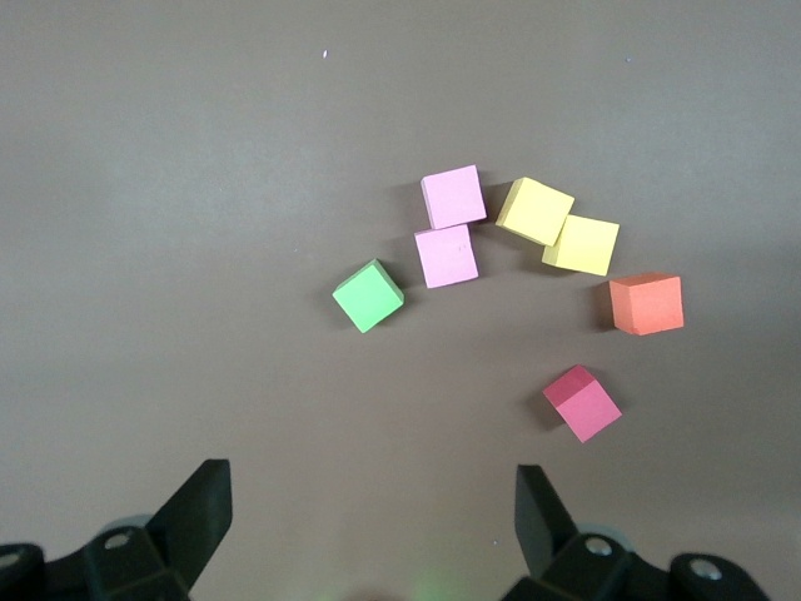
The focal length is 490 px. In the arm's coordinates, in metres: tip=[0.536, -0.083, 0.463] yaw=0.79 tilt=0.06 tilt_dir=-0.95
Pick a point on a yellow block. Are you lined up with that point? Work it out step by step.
Yellow block: pixel (535, 209)
Where the gripper would land: (399, 306)
Gap right in the image: about 0.157 m
Gap up in the image: about 0.109 m
Image right, in the arm's axes = (cos(yaw), sin(yaw)) = (cos(0.79), sin(0.79)) = (0.704, 0.710)
Image up, in the arm's axes = (-sin(yaw), cos(yaw)) = (-0.710, 0.704)
Move = gap right * image right + gap up * image up = 0.157 * (0.704, 0.710) + 0.109 * (-0.710, 0.704) = (0.033, 0.188) m
Goal = tip + move = (0.536, -0.083) + (0.033, 0.188) = (0.569, 0.105) m
Distance to move = sqrt(0.033^2 + 0.188^2) = 0.191 m
Lined up (within 0.02 m)? 0.191 >= 0.02, so no
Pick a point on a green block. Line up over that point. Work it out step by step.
Green block: pixel (368, 294)
Where the gripper would land: (399, 306)
Gap right in the image: about -0.036 m
Gap up in the image: about 0.015 m
Image right, in the arm's axes = (cos(yaw), sin(yaw)) = (cos(0.79), sin(0.79)) = (0.704, 0.710)
Image up, in the arm's axes = (-sin(yaw), cos(yaw)) = (-0.710, 0.704)
Move = gap right * image right + gap up * image up = -0.036 * (0.704, 0.710) + 0.015 * (-0.710, 0.704) = (-0.036, -0.015) m
Goal = tip + move = (0.536, -0.083) + (-0.036, -0.015) = (0.500, -0.098) m
Distance to move = sqrt((-0.036)^2 + (-0.015)^2) = 0.039 m
Lined up already (within 0.02 m)? 0.039 >= 0.02, so no
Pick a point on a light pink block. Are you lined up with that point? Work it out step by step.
Light pink block: pixel (454, 200)
Where the gripper would land: (399, 306)
Gap right in the image: about 0.066 m
Gap up in the image: about 0.120 m
Image right, in the arm's axes = (cos(yaw), sin(yaw)) = (cos(0.79), sin(0.79)) = (0.704, 0.710)
Image up, in the arm's axes = (-sin(yaw), cos(yaw)) = (-0.710, 0.704)
Move = gap right * image right + gap up * image up = 0.066 * (0.704, 0.710) + 0.120 * (-0.710, 0.704) = (-0.039, 0.131) m
Goal = tip + move = (0.536, -0.083) + (-0.039, 0.131) = (0.497, 0.048) m
Distance to move = sqrt((-0.039)^2 + 0.131^2) = 0.137 m
Lined up (within 0.02 m)? 0.137 >= 0.02, so no
